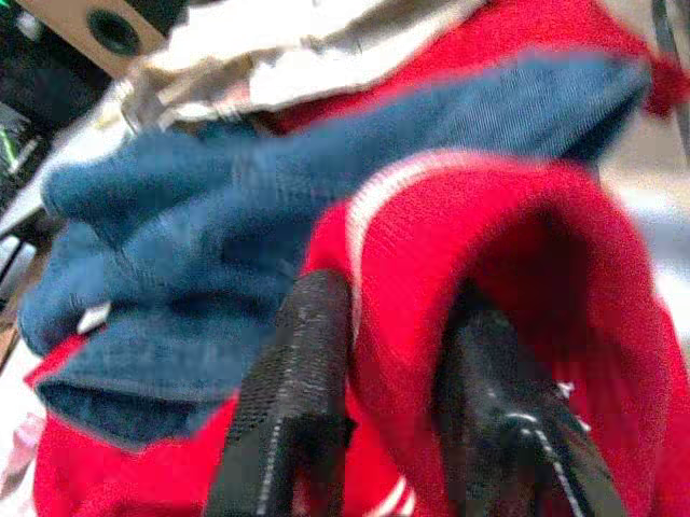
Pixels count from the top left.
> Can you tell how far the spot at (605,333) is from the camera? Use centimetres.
Depth: 7.5 cm.
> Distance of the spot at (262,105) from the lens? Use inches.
The spot at (262,105) sits about 11.6 in away.
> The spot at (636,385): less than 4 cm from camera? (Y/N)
N
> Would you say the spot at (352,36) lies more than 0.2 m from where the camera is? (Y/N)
Y
